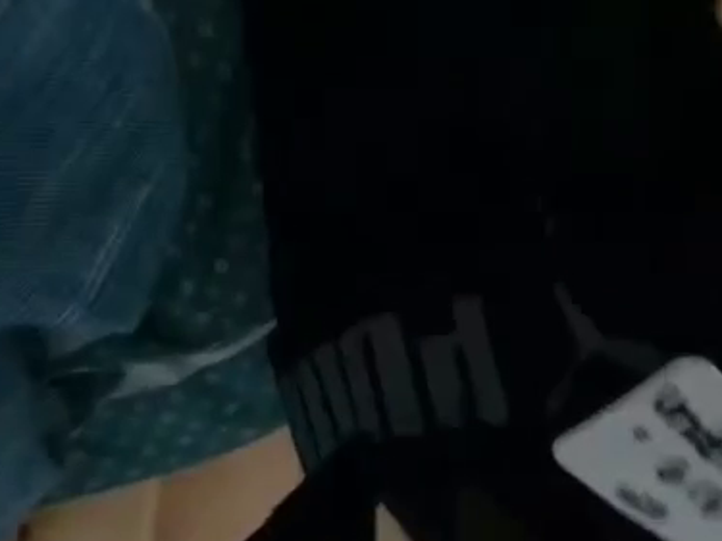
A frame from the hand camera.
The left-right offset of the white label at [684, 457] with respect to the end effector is 1.9 inches to the right.
